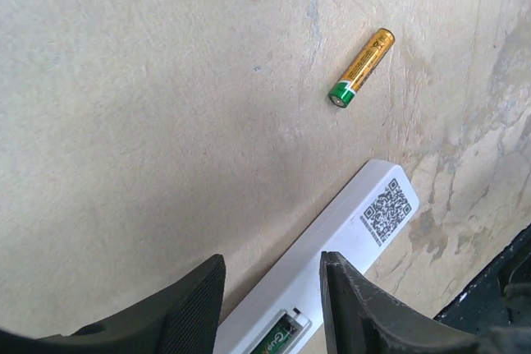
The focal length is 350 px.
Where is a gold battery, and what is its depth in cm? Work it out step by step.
Position in the image: (352, 80)
Edge pixels: (334, 104), (389, 31)
Apparent size = sqrt((389 - 334)^2 + (104 - 31)^2) = 91 px
True size ≈ 4.4 cm
Distance = focal length * true size / apparent size = 350 * 4.4 / 91 = 16.9 cm
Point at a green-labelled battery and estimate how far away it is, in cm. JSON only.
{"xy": [265, 352], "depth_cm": 16.6}
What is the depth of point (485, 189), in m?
0.265
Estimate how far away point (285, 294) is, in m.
0.163
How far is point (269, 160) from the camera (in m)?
0.164
